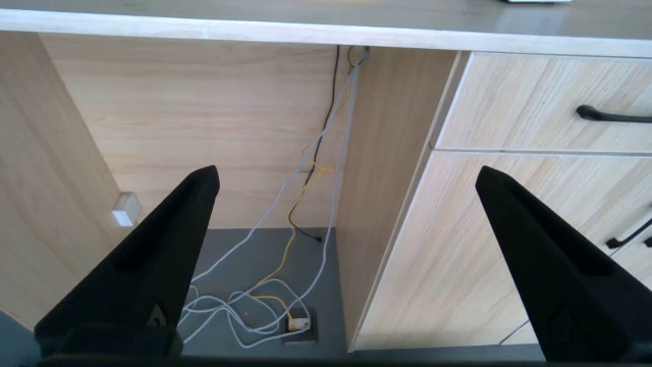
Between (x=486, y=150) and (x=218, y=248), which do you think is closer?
(x=486, y=150)

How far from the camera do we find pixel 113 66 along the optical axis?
31.68 inches

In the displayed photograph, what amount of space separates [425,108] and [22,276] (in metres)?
0.882

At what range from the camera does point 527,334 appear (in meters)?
0.941

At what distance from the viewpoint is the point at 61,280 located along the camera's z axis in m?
0.840

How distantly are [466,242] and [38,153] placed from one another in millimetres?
913

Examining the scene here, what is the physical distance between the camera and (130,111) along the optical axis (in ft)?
2.931

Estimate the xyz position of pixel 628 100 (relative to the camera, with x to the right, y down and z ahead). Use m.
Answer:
(0.339, -0.112, 0.393)

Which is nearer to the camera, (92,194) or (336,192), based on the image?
(92,194)

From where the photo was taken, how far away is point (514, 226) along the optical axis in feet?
0.358

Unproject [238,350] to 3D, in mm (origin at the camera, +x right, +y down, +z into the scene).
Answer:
(-272, 456, 1029)

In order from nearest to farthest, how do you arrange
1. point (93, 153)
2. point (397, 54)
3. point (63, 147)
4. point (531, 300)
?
point (531, 300), point (397, 54), point (63, 147), point (93, 153)

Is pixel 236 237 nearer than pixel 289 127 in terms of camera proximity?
No

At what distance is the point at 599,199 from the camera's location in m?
0.523

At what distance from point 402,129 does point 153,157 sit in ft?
2.628

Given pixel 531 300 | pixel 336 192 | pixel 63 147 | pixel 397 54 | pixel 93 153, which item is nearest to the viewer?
pixel 531 300

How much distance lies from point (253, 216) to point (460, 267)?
30.61 inches

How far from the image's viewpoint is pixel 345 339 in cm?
104.5

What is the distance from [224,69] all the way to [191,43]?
0.300 feet

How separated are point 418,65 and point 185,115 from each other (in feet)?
2.238

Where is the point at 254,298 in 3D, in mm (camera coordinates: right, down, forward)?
(-243, 326, 1107)

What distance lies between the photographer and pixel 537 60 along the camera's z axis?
347mm

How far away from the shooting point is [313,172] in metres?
1.085
